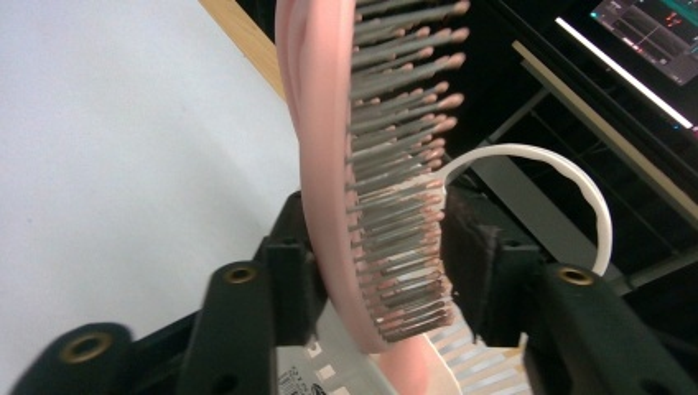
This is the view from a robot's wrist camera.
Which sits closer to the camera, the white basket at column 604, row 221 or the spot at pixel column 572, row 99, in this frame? The white basket at column 604, row 221.
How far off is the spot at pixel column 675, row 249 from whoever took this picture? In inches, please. 49.9 inches.
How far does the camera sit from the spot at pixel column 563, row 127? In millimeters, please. 1388 millimeters.
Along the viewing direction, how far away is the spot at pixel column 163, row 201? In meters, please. 0.214 meters.
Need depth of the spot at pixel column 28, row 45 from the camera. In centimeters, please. 22.8 centimeters.
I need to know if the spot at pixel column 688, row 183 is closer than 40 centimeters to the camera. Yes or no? No.
